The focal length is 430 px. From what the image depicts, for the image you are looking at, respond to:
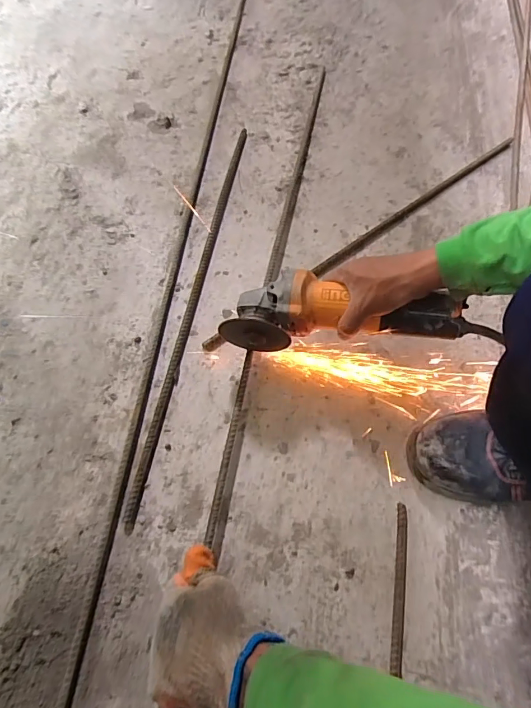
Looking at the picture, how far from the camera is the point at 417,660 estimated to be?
1.411 ft

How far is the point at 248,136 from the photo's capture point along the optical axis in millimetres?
779

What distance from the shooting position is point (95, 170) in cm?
73.5

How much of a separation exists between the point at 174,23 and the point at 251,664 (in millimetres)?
1168

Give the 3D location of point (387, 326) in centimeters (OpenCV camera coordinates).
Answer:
(13.9, -3.2, 48.7)

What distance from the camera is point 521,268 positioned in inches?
15.24

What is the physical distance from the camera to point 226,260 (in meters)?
0.657

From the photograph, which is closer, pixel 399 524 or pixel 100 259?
pixel 399 524

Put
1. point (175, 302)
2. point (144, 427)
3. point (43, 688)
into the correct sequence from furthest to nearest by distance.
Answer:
1. point (175, 302)
2. point (144, 427)
3. point (43, 688)

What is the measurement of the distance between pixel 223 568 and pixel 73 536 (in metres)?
0.172

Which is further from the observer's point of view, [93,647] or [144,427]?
[144,427]

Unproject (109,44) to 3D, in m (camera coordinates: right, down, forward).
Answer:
(-0.330, -0.654, 0.903)

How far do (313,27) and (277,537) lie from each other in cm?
104.4

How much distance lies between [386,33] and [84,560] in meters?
1.133

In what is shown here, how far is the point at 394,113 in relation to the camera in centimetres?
82.4

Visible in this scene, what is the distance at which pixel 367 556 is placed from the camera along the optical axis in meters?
0.473

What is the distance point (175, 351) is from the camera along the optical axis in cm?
57.5

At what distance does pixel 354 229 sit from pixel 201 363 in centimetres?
33.3

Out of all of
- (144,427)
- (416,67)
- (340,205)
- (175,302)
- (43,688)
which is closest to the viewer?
(43,688)

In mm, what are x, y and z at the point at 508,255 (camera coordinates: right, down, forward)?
(220, -89, 386)

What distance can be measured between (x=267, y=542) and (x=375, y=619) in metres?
0.134

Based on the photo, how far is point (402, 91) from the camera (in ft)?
2.805
